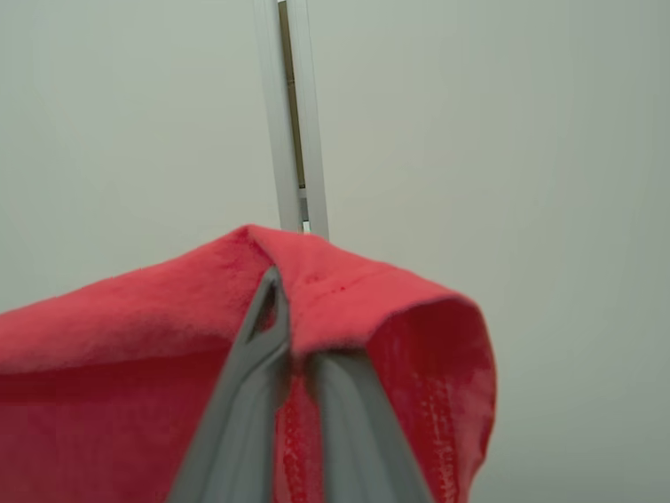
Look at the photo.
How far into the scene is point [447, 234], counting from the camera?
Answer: around 0.71 m
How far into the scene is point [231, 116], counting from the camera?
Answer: around 0.73 m
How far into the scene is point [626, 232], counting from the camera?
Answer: around 0.67 m
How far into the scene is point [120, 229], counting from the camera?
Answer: around 0.80 m
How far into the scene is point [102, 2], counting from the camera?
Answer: around 0.72 m
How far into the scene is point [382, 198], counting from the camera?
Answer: around 0.71 m
